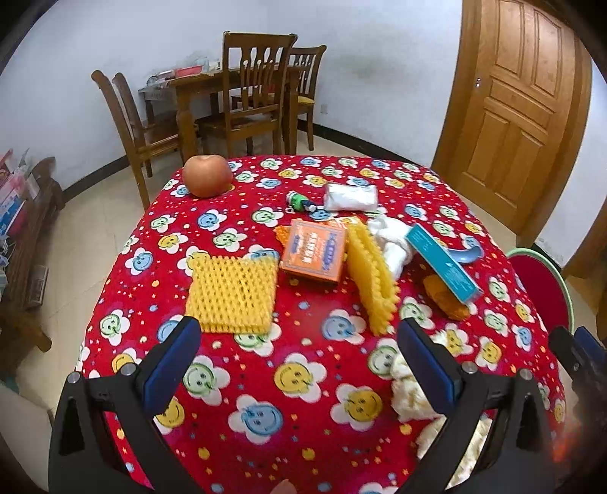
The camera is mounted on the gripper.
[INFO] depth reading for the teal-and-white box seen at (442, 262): 0.175 meters
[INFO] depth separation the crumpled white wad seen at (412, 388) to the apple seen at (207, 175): 0.181 meters
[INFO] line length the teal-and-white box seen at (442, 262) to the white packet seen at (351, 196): 0.149 meters
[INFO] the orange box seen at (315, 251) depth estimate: 0.187 meters
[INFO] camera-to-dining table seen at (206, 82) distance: 0.815 meters
